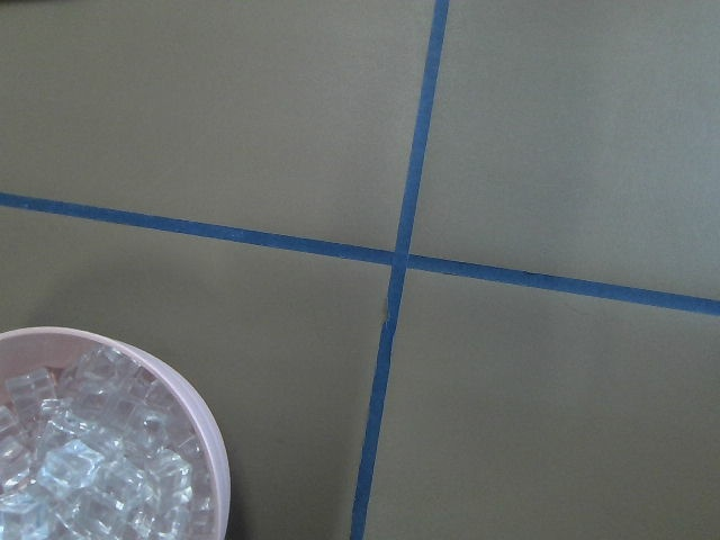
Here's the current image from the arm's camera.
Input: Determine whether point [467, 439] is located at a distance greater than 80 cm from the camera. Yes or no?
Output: No
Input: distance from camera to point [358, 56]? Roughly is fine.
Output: ~39 cm
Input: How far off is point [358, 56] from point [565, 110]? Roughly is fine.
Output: ~15 cm
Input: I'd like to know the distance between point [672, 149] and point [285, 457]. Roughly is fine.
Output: ~34 cm
